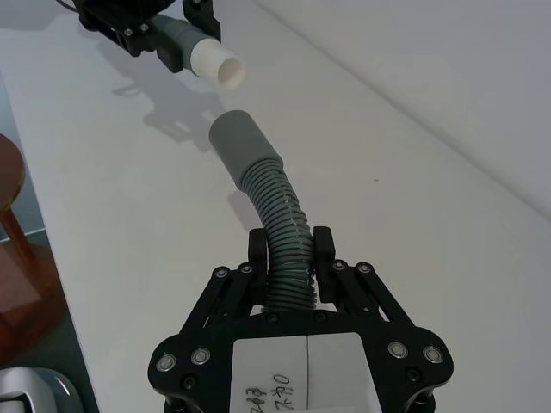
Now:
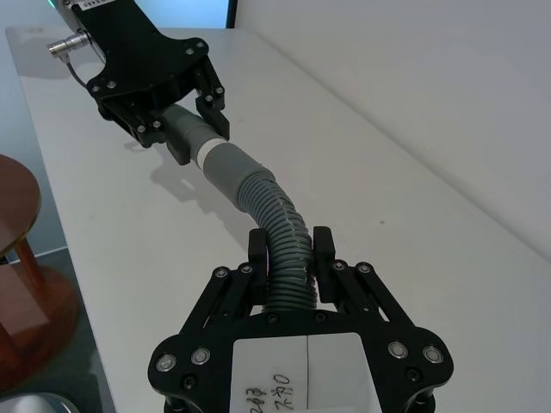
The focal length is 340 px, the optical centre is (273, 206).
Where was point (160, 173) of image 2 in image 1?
[152, 118]
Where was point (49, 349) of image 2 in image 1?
[42, 326]
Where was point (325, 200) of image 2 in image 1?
[323, 150]
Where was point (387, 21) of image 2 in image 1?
out of view
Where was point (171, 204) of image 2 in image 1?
[164, 146]
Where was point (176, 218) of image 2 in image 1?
[170, 159]
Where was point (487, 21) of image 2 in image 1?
out of view
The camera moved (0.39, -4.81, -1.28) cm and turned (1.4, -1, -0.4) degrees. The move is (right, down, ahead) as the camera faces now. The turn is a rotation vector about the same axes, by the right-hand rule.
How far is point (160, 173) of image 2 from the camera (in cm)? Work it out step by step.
In image 1: (152, 118)
Lens distortion: small
Corrected for the turn = (152, 118) rotated by (-1.4, 1, 0.4) degrees = (160, 126)
Shift in y = 126 - 173 = -47 px
Pixels from centre = 126 - 206 = -80 px
Depth = (focal length * move down - pixels from centre * move ahead) / shift = (340 * (-4.81) - (-80) * (-1.28)) / (-47) = (-1635.4 - 102.4) / (-47) = -1737.8 / (-47) = 37.0 cm
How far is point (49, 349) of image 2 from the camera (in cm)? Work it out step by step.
In image 1: (42, 326)
Lens distortion: small
Corrected for the turn = (42, 326) rotated by (-1.4, 1, 0.4) degrees = (48, 332)
Shift in y = 332 - 349 = -17 px
Pixels from centre = 332 - 206 = 126 px
Depth = (focal length * move down - pixels from centre * move ahead) / shift = (340 * (-4.81) - 126 * (-1.28)) / (-17) = (-1635.4 - (-161.28)) / (-17) = -1474.12 / (-17) = 86.7 cm
